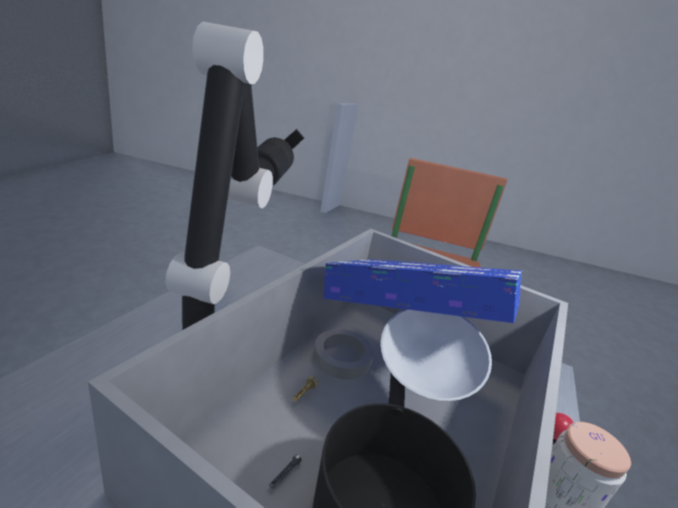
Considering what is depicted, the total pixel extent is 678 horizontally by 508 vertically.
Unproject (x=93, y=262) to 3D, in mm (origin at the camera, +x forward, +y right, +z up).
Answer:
(2088, -1309, -47)

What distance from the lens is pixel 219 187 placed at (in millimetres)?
524

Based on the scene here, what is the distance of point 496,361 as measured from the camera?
783 millimetres

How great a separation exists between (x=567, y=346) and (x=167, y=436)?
7.545ft

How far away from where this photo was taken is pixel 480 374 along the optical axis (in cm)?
53.1

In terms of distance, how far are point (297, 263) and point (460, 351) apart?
0.537 metres

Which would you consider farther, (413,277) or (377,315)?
(377,315)

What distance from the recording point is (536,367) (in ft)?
2.123

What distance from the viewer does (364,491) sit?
493mm

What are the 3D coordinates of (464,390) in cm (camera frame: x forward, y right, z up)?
(51.9, 16.6, -18.1)

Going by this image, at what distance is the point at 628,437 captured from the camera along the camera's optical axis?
160.6 centimetres

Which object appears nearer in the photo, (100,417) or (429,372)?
(100,417)

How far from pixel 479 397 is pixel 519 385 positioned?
0.103 m

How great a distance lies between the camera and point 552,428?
42.0cm

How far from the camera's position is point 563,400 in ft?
2.348

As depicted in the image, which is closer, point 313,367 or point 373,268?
point 373,268

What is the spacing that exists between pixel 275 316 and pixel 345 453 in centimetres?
22.0
